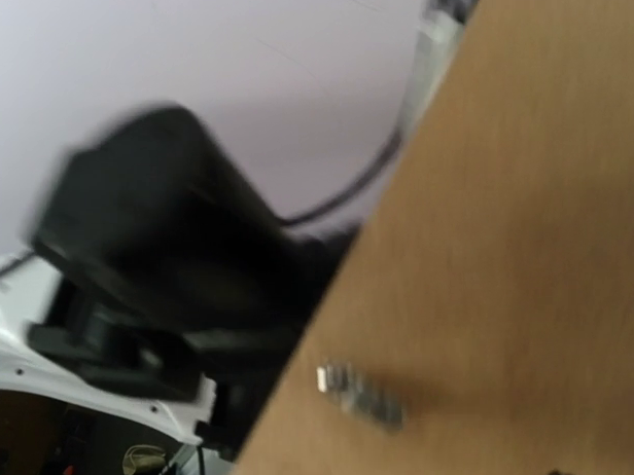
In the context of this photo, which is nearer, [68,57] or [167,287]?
[167,287]

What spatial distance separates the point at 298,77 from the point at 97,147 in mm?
380

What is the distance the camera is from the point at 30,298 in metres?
0.24

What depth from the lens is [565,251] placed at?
114 mm

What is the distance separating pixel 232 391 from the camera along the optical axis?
16.11 inches

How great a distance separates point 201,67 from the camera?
48.5cm

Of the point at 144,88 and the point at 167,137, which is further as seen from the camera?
the point at 144,88

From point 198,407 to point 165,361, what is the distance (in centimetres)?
20.8

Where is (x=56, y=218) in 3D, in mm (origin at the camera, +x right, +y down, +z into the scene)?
(-74, -5, 140)

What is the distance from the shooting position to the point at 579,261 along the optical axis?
0.11 m

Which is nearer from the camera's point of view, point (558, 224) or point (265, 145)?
point (558, 224)

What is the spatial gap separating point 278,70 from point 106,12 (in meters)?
0.17

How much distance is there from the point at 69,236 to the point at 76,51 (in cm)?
40.3

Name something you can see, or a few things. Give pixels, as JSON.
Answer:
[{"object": "board", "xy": [500, 230]}]

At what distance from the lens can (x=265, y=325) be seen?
180mm

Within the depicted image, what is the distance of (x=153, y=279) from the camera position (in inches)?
5.54

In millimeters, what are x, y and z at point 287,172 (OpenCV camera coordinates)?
(-32, -70, 562)

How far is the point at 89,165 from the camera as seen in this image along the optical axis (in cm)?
15.0
